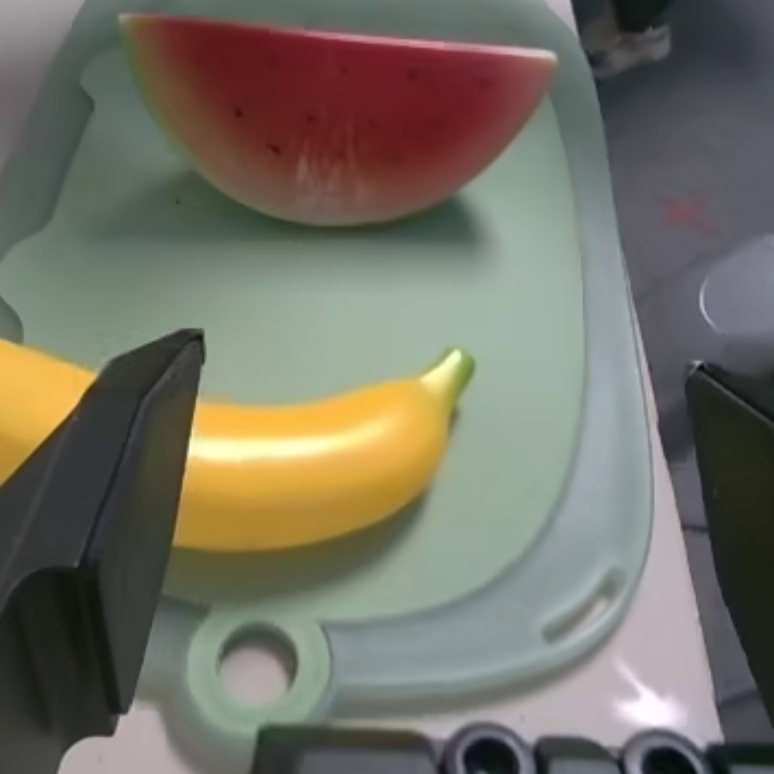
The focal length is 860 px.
the watermelon long side (centimetres) ... 11
the watermelon observed depth (centimetres) ... 26
